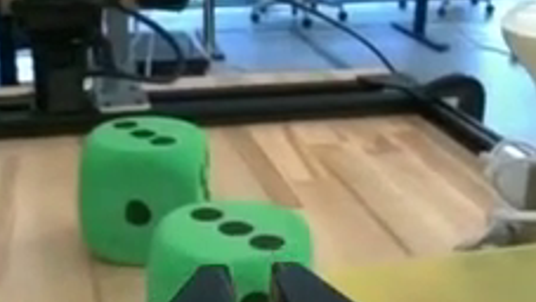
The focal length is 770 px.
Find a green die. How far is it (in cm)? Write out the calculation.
Position in the image: (145, 161)
Opposite edges: (144, 116), (144, 260)
Apparent size = 260 - 116 = 144 px
Actual size ~ 9.9 cm
Depth = focal length * actual size / apparent size = 770 * 9.9 / 144 = 52.9 cm
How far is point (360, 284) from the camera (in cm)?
37.4
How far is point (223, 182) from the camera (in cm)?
64.1
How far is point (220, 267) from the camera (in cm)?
10.8
